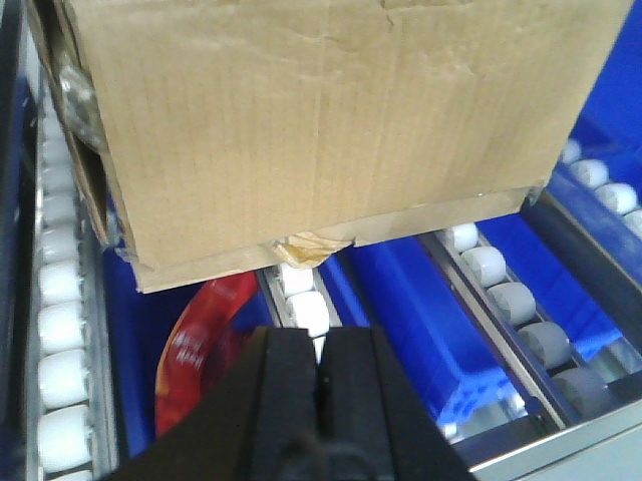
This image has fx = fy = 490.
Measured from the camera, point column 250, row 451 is 7.2 centimetres away.
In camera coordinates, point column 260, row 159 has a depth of 27.2 centimetres.
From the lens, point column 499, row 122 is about 31.3 centimetres away.
